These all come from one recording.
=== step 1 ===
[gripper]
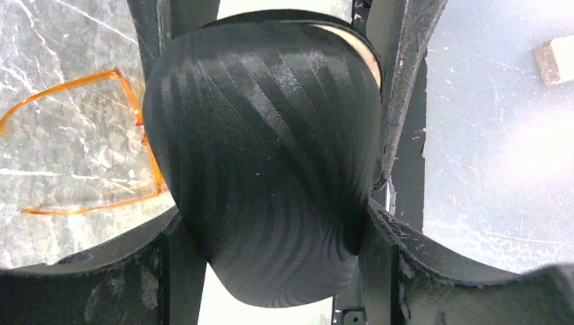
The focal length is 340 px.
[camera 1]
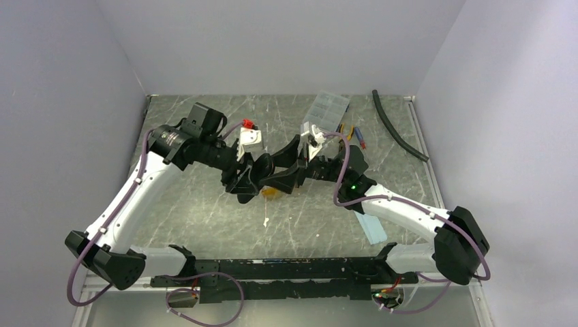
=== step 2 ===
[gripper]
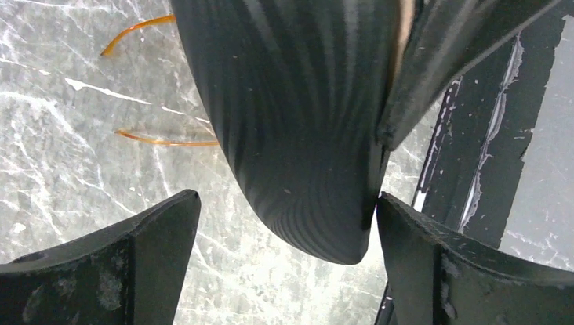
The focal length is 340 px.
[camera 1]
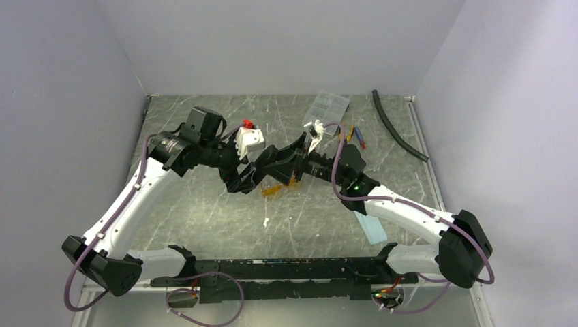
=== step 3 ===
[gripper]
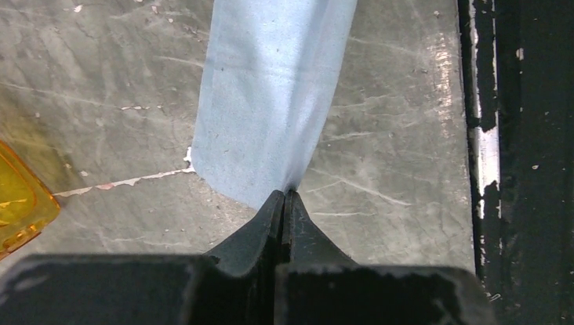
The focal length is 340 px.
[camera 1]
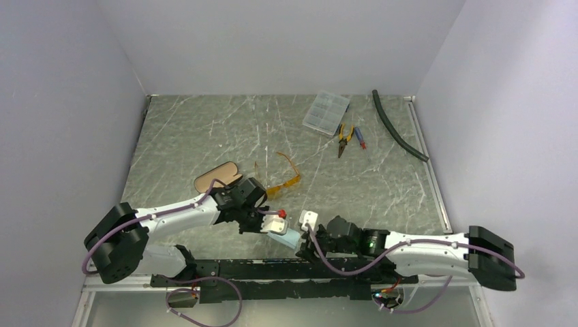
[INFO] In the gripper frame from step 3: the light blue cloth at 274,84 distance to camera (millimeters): 151
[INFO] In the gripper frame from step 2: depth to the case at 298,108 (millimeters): 89
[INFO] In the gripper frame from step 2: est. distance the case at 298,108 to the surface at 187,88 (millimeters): 338
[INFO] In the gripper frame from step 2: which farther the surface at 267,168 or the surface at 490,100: surface at 490,100
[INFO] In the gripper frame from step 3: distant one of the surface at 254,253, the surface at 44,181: surface at 44,181
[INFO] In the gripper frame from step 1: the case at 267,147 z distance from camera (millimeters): 77
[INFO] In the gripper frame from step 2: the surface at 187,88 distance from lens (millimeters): 397
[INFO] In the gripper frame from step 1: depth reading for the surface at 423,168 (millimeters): 461
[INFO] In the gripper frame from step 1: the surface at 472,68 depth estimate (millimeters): 490
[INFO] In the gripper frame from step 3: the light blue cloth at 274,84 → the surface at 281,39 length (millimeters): 20
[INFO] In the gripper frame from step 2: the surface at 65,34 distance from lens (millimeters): 392
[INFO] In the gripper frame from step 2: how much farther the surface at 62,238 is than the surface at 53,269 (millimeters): 336
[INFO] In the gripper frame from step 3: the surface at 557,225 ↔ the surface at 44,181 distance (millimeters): 268
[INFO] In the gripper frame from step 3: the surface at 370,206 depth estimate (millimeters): 172
